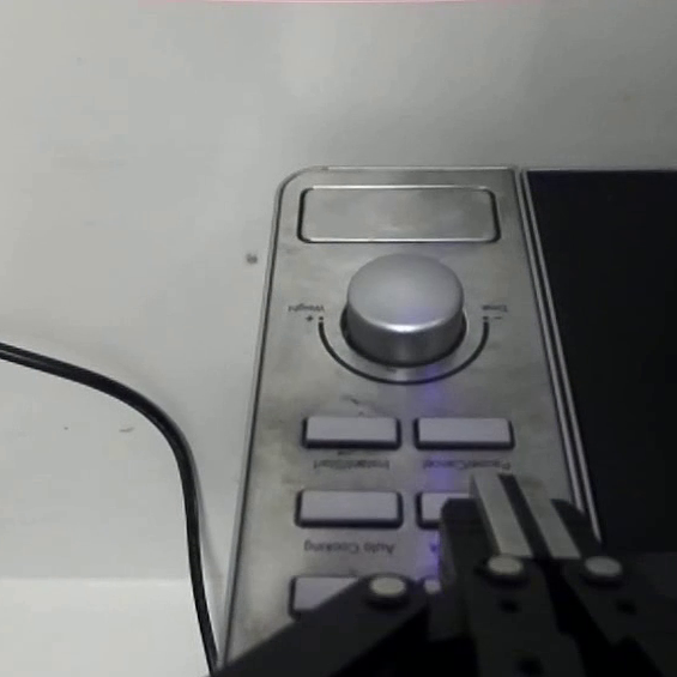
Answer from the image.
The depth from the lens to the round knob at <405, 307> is 209 mm.
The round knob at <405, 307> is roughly 31 mm across.
